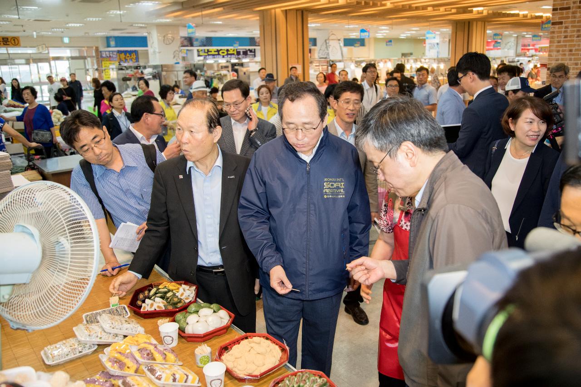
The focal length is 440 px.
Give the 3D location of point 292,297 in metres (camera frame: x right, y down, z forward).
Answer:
(0.01, 0.52, 2.21)

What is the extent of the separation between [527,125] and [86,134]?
9.03 ft

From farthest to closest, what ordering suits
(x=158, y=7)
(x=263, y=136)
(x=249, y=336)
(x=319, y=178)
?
(x=158, y=7)
(x=263, y=136)
(x=319, y=178)
(x=249, y=336)

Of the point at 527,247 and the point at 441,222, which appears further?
the point at 441,222

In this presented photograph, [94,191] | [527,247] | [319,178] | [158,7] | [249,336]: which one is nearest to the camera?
[527,247]

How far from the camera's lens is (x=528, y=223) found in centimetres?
295

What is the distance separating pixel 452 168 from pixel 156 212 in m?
1.55

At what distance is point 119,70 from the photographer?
15562 millimetres

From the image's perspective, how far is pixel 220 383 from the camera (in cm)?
153

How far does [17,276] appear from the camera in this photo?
115cm

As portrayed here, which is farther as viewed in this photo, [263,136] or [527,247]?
[263,136]

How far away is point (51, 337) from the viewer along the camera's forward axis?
1.92 m

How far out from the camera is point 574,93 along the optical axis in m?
0.61

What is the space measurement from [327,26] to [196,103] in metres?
21.2

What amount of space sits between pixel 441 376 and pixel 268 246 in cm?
102

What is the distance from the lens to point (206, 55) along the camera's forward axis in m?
20.6

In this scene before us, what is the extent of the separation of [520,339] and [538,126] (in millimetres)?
2844

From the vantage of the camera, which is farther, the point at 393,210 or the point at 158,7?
the point at 158,7

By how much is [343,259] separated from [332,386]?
77 cm

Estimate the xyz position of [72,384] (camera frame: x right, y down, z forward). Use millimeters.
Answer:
(-702, 618, 1424)

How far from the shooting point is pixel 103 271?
2.52 meters

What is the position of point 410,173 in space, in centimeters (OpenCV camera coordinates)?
(41, -7, 150)

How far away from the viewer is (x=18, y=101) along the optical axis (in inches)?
501
